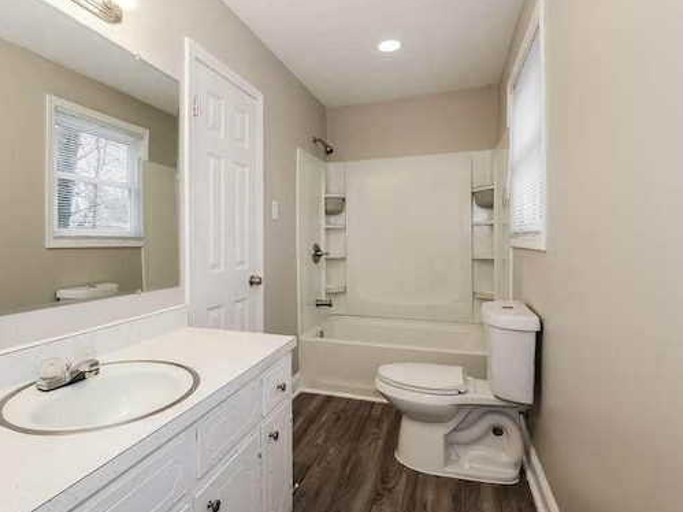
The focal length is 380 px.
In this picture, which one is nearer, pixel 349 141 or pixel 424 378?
pixel 424 378

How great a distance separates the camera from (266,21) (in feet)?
7.03

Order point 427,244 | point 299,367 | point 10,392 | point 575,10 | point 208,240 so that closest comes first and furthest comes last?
point 10,392 < point 575,10 < point 208,240 < point 299,367 < point 427,244

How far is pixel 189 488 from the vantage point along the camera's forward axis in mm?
919

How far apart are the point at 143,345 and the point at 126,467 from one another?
2.40ft

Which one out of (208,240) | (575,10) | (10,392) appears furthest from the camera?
(208,240)

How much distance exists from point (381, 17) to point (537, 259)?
1554 mm

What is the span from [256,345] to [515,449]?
1.47 metres

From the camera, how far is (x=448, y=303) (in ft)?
11.3

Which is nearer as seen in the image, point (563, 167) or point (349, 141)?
point (563, 167)

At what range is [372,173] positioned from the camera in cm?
359

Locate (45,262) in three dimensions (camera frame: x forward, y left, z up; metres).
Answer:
(1.08, 0.90, -0.02)

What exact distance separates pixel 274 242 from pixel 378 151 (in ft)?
5.05

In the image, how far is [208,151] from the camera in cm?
181

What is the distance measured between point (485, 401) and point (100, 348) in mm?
1723

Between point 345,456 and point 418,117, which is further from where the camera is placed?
point 418,117

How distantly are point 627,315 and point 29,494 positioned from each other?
4.25 feet

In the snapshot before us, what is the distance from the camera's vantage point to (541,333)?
1.80 metres

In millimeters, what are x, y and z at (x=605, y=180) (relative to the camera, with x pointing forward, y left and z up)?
(1126, -719, 212)

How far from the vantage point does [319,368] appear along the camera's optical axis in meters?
2.97

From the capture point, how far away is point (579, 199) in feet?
4.34

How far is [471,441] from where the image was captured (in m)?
2.11

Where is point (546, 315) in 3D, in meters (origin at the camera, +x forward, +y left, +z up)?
(1.72, -0.85, -0.25)
